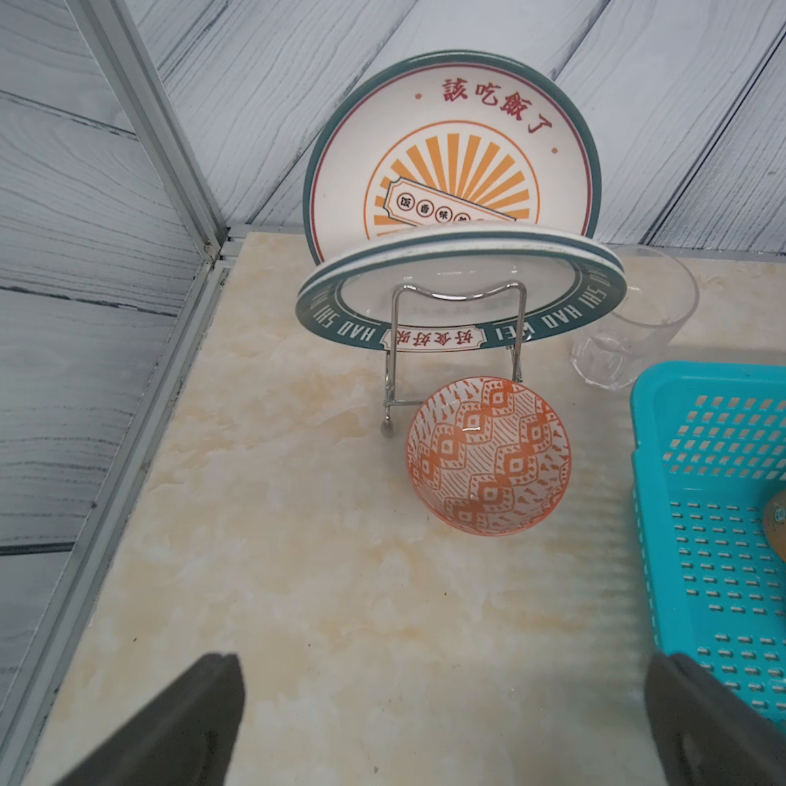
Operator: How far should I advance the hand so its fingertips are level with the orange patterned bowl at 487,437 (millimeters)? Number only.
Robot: 248
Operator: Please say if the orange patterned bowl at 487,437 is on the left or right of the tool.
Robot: right
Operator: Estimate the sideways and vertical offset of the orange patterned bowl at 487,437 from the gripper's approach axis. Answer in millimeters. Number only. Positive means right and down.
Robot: 46, 88
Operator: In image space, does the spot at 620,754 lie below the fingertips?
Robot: yes
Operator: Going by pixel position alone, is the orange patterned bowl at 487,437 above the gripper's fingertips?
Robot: yes
